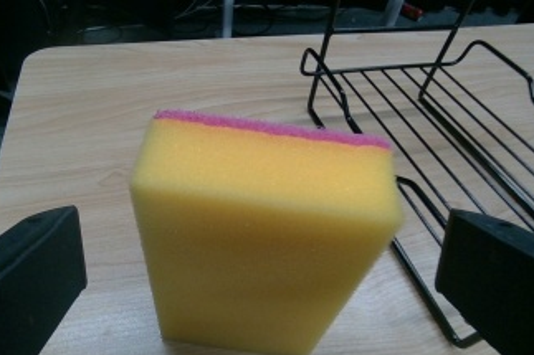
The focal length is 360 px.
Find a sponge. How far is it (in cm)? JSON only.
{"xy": [265, 197], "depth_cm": 9.0}
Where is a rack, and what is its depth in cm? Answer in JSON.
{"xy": [417, 103], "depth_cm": 31.1}
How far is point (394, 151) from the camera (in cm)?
26.9
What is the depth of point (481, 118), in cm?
30.0
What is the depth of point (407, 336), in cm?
17.9
